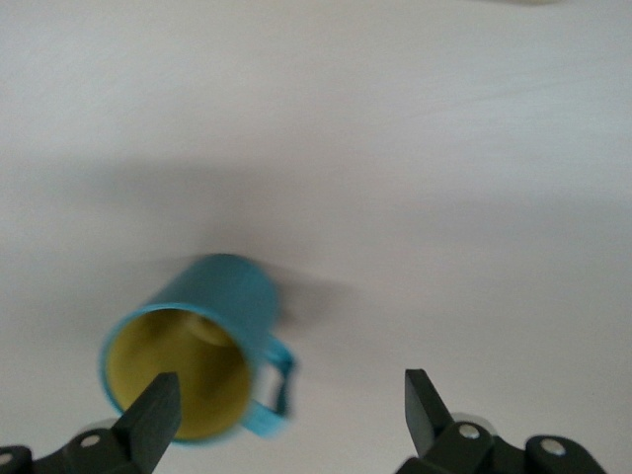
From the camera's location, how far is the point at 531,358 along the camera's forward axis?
29.7 centimetres

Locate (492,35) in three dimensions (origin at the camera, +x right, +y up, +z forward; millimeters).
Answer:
(112, 131, 243)

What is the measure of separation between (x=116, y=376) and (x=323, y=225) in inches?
6.29

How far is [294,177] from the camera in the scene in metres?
0.270

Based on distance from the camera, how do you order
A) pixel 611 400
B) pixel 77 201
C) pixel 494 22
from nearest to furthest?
pixel 494 22
pixel 77 201
pixel 611 400

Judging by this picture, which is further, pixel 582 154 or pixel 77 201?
pixel 77 201

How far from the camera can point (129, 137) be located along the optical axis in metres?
0.267

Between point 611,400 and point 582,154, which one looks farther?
point 611,400

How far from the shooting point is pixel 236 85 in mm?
256

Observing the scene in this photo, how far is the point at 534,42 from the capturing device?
9.58 inches

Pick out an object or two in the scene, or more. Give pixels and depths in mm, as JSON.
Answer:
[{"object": "teal cup", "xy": [202, 346], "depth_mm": 277}]

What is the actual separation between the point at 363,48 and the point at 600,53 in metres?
0.152

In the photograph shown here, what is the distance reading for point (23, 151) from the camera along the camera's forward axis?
272 mm

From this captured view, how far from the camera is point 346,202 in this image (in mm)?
273

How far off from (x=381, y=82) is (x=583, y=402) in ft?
0.971

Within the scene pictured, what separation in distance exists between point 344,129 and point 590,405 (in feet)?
0.962

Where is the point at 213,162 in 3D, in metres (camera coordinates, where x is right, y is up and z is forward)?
(-0.074, 0.054, 0.269)

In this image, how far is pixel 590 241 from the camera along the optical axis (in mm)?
273
